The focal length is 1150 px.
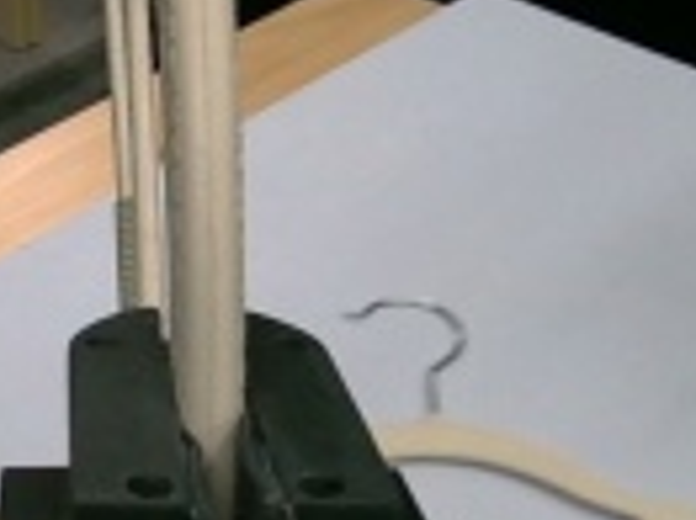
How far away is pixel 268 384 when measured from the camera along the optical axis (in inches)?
3.77

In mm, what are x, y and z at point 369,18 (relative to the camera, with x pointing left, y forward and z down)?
(-10, 804, -160)

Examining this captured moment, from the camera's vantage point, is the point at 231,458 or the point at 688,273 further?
the point at 688,273

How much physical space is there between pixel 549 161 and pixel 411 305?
14.9 cm

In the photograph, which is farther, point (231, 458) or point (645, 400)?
point (645, 400)

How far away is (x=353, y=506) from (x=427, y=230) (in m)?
0.53

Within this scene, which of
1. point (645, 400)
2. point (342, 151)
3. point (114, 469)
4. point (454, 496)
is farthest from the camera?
point (342, 151)

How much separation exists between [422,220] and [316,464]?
0.53 meters

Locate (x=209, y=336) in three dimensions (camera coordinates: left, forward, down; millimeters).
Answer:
(11, 89, 6)

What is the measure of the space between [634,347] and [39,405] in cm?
26.6

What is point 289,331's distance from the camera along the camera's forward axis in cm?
10.9

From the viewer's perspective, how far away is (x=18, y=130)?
1694 millimetres

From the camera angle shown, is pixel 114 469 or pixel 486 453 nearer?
pixel 114 469

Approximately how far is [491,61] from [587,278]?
0.20 meters

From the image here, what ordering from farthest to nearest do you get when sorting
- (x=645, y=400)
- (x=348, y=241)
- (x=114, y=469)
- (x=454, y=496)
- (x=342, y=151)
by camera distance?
1. (x=342, y=151)
2. (x=348, y=241)
3. (x=645, y=400)
4. (x=454, y=496)
5. (x=114, y=469)

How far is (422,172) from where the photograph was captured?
0.65 metres

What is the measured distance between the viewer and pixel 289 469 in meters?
0.08

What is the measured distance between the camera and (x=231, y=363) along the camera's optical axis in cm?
9.0

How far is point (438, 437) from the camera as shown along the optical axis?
492 millimetres

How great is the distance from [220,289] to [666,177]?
60.0cm

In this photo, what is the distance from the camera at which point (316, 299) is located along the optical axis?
55.6 cm

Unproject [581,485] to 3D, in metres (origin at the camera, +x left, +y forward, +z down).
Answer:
(-0.088, 0.481, 0.089)

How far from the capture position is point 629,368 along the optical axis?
544 mm
